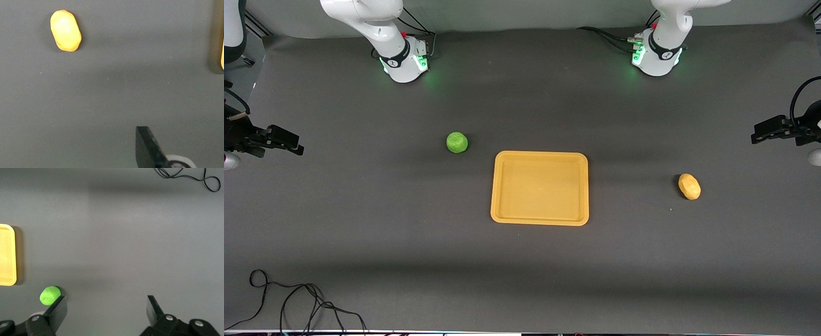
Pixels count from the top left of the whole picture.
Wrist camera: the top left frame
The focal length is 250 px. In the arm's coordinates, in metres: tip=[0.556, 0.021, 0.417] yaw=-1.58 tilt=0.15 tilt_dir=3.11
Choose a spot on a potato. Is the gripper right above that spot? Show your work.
Potato: at (65, 31)
Going straight down, the gripper lands at: (74, 35)
Offset right in the image ~ -0.018 m
Offset up in the image ~ 0.009 m
Image right, in the arm's axes = (cos(yaw), sin(yaw)) = (cos(-1.58), sin(-1.58)) = (-0.009, -1.000)
Image up, in the arm's axes = (-sin(yaw), cos(yaw)) = (1.000, -0.009)
Move = offset right * image right + offset up * image up = -0.018 * (-0.009, -1.000) + 0.009 * (1.000, -0.009) = (0.009, 0.018) m
New position = tip + move = (0.556, 0.021) + (0.009, 0.018) = (0.565, 0.039) m
Length of the move = sqrt(0.009**2 + 0.018**2) = 0.02012 m
Lined up (within 0.02 m)? 0.02012 >= 0.02, so no
